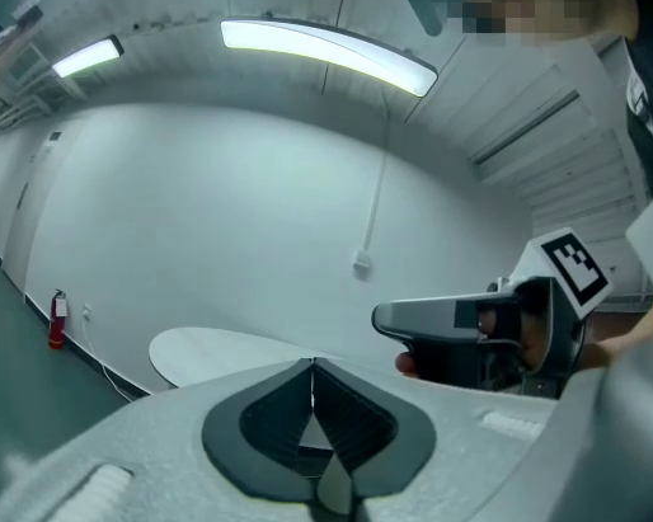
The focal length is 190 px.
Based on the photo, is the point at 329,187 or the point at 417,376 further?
the point at 329,187

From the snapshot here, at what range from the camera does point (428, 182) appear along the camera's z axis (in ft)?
4.334

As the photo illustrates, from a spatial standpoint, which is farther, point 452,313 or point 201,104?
point 201,104

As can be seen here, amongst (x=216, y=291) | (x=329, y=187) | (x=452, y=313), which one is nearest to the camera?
(x=452, y=313)

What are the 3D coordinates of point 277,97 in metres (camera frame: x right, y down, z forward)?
(-0.362, -1.266, 1.190)

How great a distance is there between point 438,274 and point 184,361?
1.475 m

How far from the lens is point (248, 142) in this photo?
1.114 meters

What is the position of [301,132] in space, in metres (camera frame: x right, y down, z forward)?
(-0.165, -0.893, 1.185)

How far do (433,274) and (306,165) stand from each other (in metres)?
1.125

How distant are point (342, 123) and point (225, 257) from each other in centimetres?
123.8

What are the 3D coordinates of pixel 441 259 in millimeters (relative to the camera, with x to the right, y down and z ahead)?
(823, -12, 1265)

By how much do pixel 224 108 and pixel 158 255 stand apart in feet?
3.816

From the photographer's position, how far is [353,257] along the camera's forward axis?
1.142 metres

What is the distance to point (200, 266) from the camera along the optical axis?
3.230 ft

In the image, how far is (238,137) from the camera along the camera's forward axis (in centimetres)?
110.5

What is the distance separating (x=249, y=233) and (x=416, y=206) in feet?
3.683

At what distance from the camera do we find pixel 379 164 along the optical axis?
1256 millimetres

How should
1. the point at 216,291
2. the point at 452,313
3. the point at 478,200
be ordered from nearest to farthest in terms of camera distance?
the point at 452,313
the point at 216,291
the point at 478,200

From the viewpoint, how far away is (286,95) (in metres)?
1.204

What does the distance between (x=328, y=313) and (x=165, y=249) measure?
3.490 feet

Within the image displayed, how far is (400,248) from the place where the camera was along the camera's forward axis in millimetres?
1210

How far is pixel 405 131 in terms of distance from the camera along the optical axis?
1.347m
